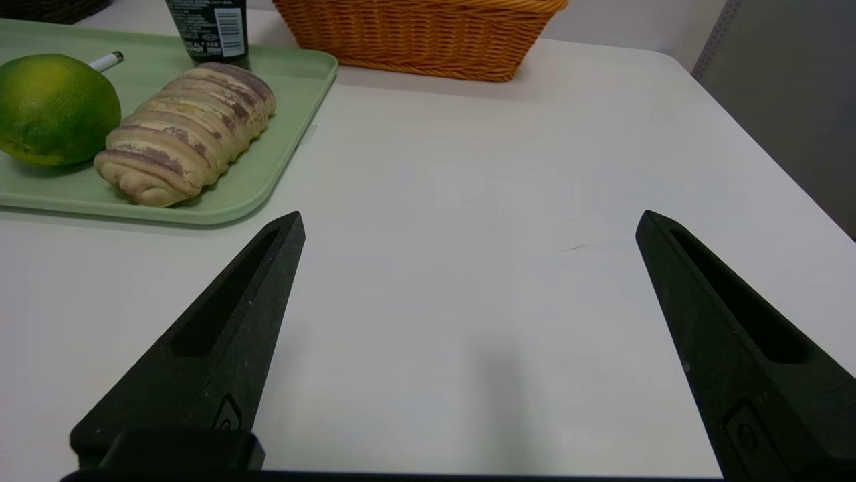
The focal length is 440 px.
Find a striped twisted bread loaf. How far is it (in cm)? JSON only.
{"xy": [174, 146], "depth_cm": 25.5}
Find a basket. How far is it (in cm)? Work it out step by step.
Pixel: (465, 39)
Opposite edges: (297, 40), (535, 40)
Apparent size = 535 - 297 = 238 px
Actual size ≈ 23.9 cm
Distance = focal length · actual size / apparent size = 440 · 23.9 / 238 = 44.2 cm
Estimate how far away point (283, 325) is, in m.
0.22
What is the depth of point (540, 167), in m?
0.34
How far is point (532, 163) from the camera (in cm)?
34.4
